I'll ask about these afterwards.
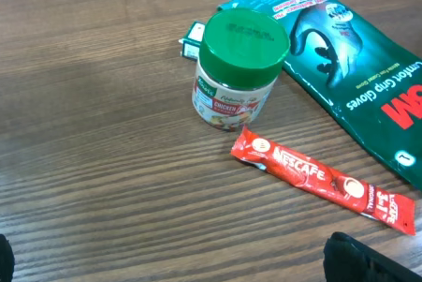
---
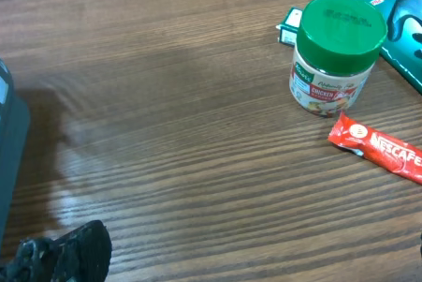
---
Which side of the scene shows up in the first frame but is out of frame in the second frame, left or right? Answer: right
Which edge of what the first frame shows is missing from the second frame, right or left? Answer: right
